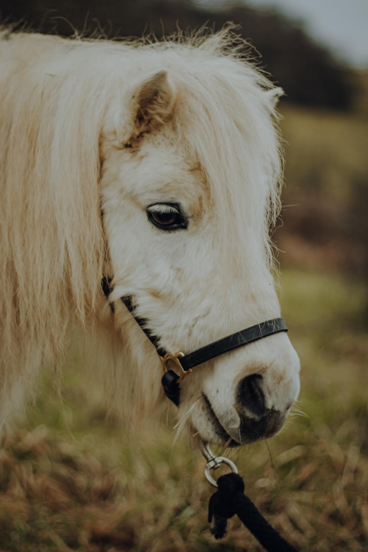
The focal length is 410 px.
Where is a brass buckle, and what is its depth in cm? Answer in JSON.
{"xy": [177, 362], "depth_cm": 42.5}
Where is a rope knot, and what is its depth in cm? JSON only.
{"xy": [224, 503], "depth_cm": 42.1}
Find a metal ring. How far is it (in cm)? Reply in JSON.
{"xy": [216, 465], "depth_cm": 42.7}
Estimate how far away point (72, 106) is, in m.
0.451
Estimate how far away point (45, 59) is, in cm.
49.4
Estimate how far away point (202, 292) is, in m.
0.409
